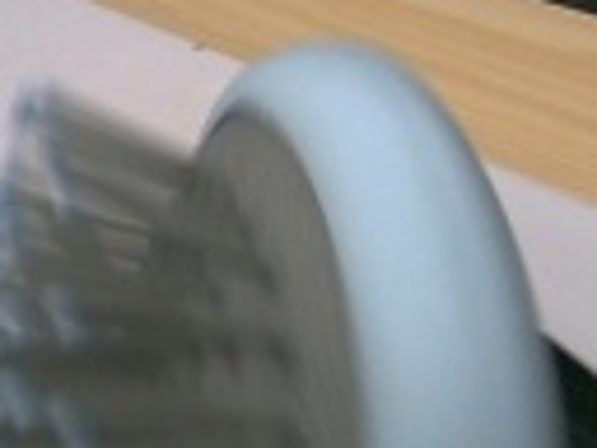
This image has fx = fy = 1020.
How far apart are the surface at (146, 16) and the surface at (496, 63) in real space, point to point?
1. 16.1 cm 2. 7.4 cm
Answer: 1.
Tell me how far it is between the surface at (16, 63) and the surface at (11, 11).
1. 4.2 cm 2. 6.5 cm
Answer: 1.
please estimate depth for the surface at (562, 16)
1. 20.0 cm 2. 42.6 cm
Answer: 2.
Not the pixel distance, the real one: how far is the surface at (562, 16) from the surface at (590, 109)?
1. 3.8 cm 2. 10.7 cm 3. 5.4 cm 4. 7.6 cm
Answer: 3.
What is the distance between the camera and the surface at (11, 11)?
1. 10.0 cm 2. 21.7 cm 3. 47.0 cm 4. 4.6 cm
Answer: 3.
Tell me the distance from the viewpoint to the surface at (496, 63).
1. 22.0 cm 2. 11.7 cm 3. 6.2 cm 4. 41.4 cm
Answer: 4.
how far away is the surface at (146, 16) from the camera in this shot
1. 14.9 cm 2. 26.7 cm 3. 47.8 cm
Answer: 3.
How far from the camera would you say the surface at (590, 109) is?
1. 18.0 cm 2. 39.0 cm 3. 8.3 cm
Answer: 2.
